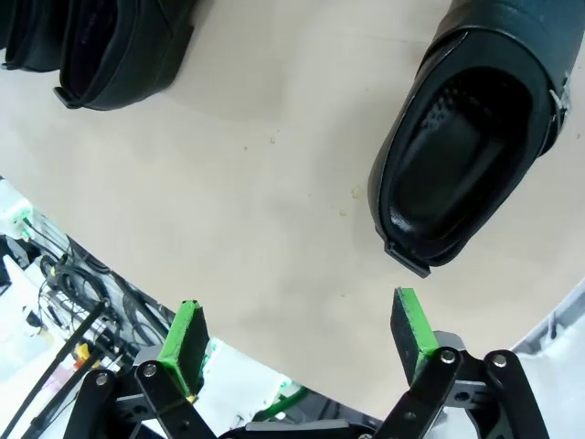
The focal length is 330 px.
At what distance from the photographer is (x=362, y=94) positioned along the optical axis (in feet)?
0.71

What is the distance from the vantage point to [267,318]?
36.7cm

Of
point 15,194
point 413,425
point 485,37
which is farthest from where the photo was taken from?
point 15,194

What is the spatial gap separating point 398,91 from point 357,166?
2.59 inches

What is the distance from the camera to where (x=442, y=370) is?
0.08m

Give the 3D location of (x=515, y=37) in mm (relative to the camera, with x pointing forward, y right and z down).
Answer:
(95, 89, -76)

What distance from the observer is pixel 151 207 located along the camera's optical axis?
1.133ft

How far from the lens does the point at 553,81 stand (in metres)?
0.10

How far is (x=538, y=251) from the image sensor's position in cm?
22.1

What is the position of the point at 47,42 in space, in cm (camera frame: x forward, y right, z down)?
(20.1, -22.0, -16.6)

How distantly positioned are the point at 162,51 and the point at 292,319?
0.947 feet

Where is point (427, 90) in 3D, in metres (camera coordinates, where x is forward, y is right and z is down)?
(0.124, 0.056, -0.058)

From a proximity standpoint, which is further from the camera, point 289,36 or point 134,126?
point 134,126

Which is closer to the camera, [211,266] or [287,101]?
[287,101]

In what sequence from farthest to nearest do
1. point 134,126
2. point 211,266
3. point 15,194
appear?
1. point 15,194
2. point 211,266
3. point 134,126

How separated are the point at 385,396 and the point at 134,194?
38.9 cm

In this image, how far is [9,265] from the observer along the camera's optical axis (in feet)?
3.01

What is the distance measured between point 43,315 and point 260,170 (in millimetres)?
1165

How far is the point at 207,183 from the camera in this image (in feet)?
0.99

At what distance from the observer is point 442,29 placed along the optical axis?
0.12 metres

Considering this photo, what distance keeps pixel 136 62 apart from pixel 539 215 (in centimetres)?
31.9

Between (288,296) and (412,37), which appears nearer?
(412,37)

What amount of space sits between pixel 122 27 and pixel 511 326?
1.318ft
